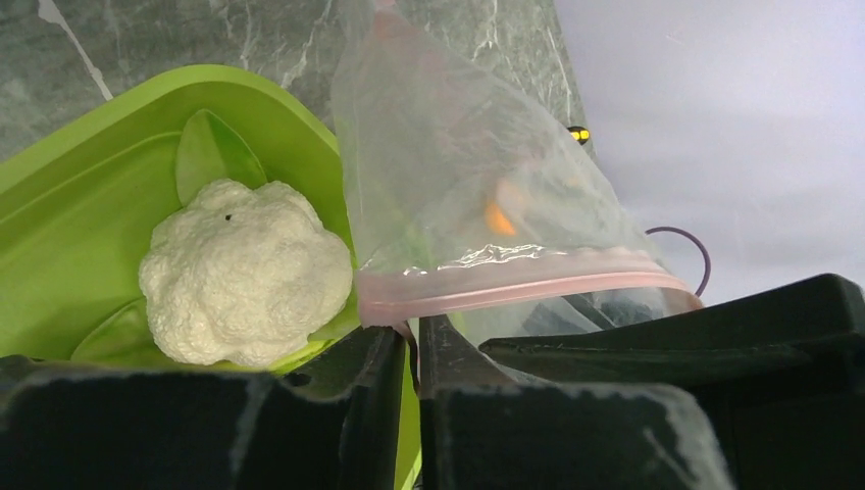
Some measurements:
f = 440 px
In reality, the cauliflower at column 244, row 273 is 11.0 centimetres wide.
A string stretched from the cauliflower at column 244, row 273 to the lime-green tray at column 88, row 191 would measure 10.3 centimetres.
